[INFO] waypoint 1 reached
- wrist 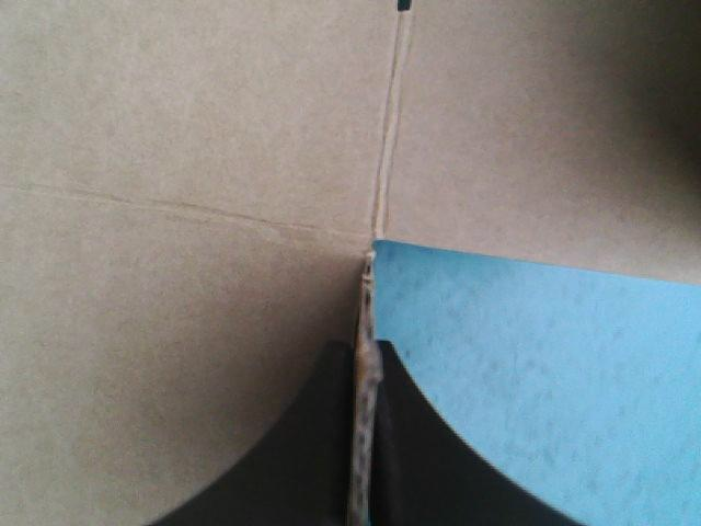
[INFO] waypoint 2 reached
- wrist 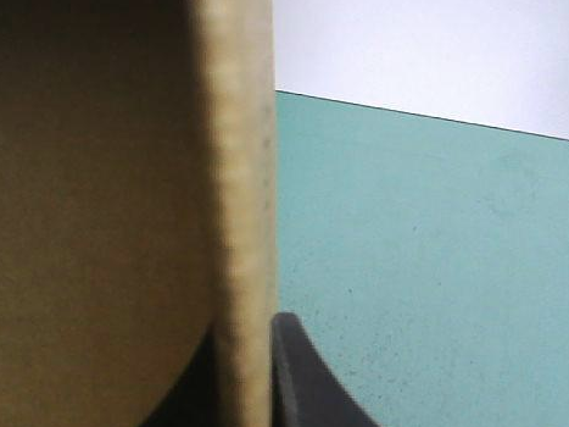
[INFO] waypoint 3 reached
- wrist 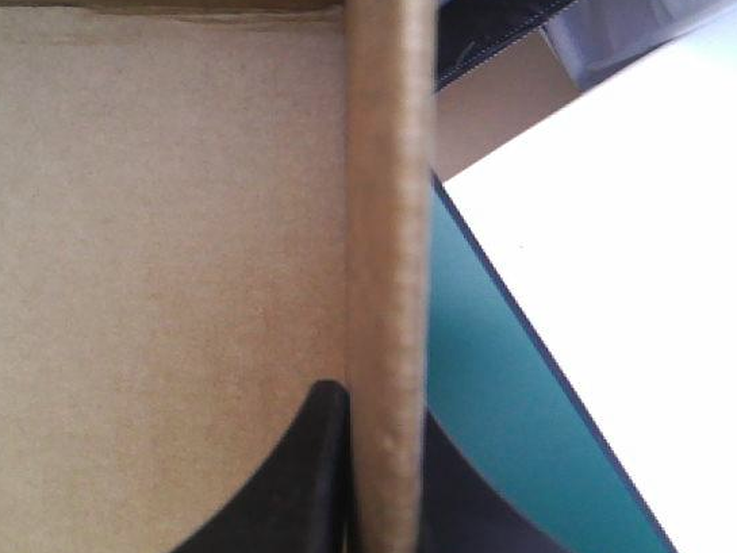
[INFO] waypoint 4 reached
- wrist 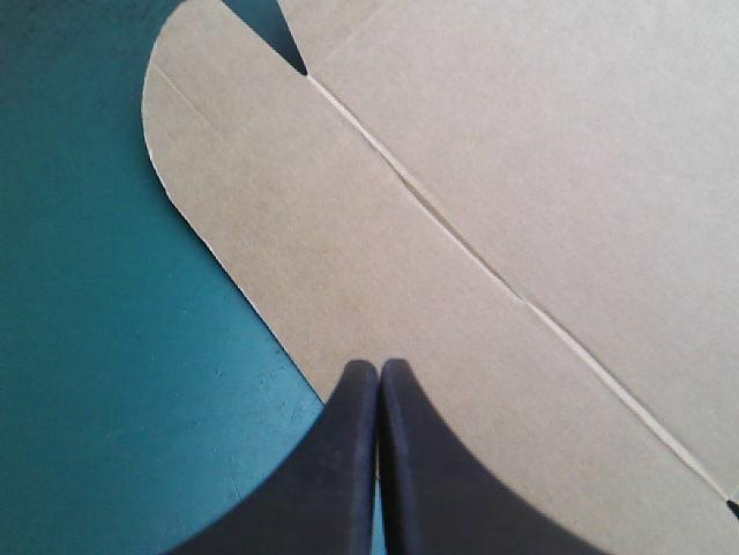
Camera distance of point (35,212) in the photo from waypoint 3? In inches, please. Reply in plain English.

Maybe 6.6 inches.

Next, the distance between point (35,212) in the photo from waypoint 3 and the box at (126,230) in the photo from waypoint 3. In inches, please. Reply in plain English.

About 0.9 inches apart.

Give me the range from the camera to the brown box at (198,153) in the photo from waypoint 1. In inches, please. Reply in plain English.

7.5 inches or so.

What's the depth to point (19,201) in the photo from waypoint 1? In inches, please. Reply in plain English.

Maybe 7.3 inches.

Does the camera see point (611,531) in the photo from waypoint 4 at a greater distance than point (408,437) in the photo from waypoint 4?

yes

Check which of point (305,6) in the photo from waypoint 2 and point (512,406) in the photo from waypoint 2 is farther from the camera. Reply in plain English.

Point (305,6) in the photo from waypoint 2 is the more distant one.

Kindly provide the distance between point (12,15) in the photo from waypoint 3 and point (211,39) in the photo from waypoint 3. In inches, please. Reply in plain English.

My estimate is 2.0 inches.

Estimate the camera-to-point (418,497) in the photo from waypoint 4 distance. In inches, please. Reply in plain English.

Its depth is about 2.8 inches.

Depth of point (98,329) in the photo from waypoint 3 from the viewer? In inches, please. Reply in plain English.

6.7 inches or so.

